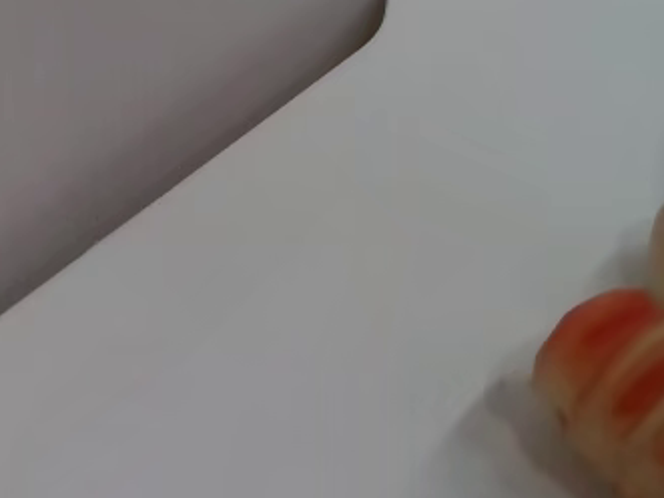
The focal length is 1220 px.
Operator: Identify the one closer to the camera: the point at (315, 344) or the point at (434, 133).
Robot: The point at (315, 344).
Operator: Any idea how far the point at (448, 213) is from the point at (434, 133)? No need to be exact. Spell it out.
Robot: Four centimetres.
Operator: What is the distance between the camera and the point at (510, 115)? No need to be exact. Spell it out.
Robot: Forty-eight centimetres.
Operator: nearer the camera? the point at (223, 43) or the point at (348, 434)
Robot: The point at (348, 434).
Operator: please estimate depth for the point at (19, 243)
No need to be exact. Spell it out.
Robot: Forty-three centimetres.
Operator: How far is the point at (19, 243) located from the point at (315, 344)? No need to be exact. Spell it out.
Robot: Eleven centimetres.
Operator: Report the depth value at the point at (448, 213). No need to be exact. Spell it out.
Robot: Forty-four centimetres.
